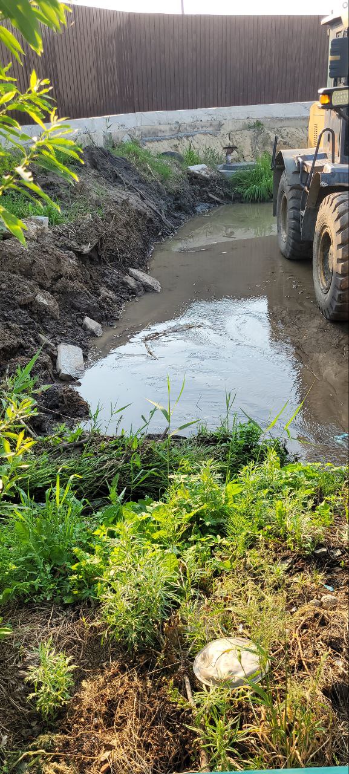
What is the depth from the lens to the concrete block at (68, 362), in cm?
510.2
